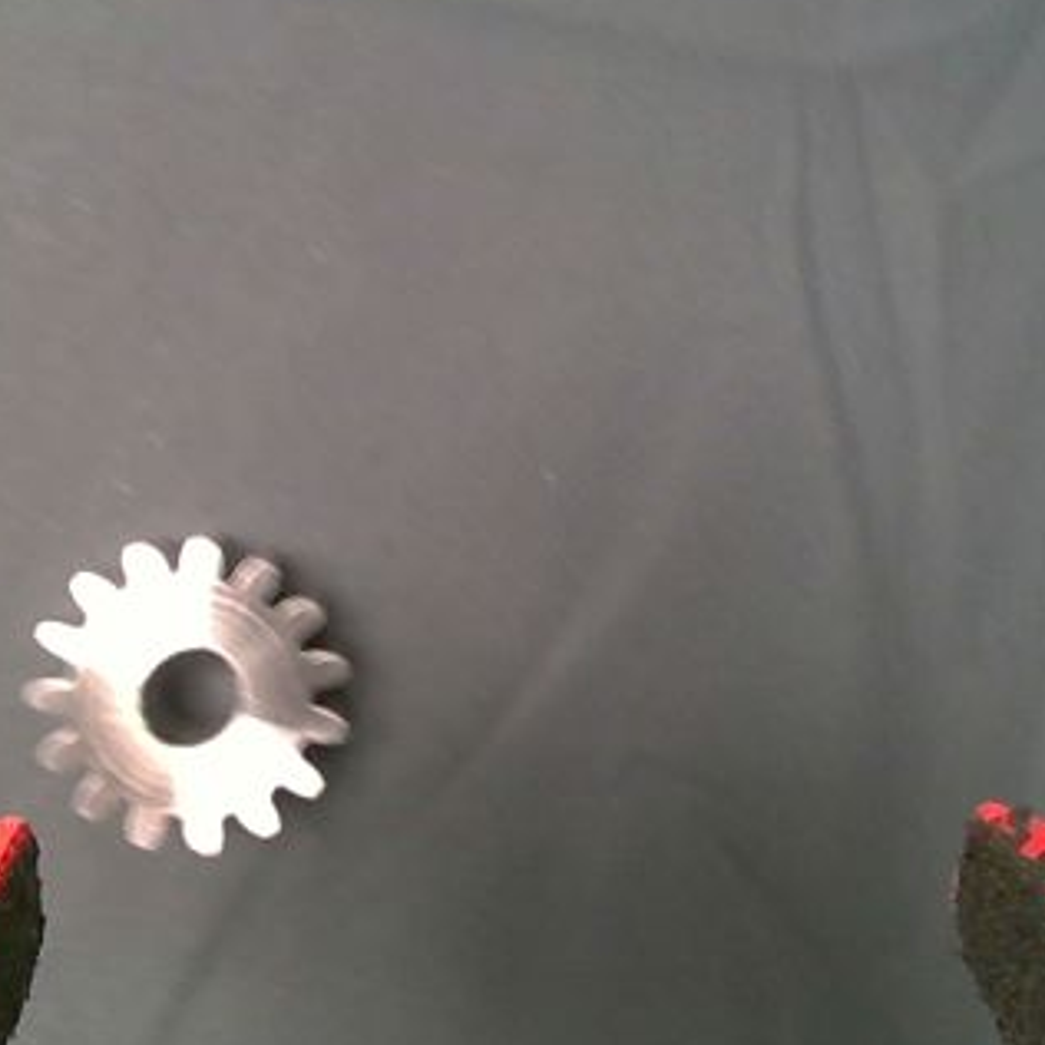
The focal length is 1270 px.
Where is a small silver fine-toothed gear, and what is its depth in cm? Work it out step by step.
Pixel: (186, 623)
Endpoints: (171, 826), (210, 541)
Size in the image = sqrt((210 - 171)^2 + (826 - 541)^2) = 288 px
Real size ≈ 4.7 cm
Depth = focal length * real size / size in the image = 1270 * 4.7 / 288 = 20.7 cm
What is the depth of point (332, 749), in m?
0.238
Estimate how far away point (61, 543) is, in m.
0.234
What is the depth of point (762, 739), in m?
0.243
